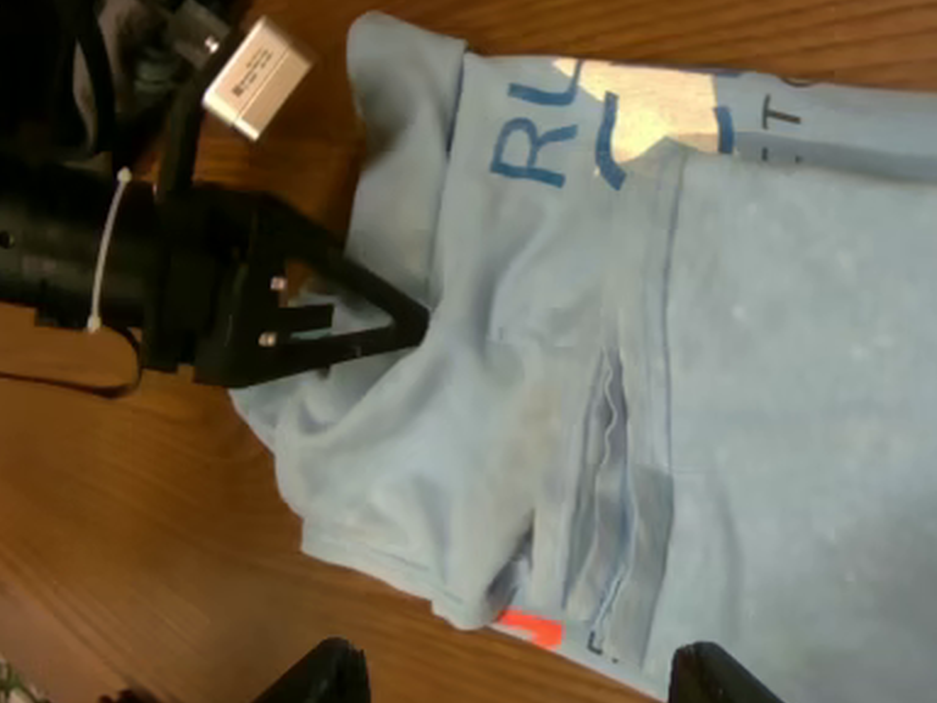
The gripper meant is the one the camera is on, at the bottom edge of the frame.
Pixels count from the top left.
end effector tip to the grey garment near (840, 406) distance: 7.7 inches
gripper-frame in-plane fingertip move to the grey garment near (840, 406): right 4.1 inches; down 1.6 inches
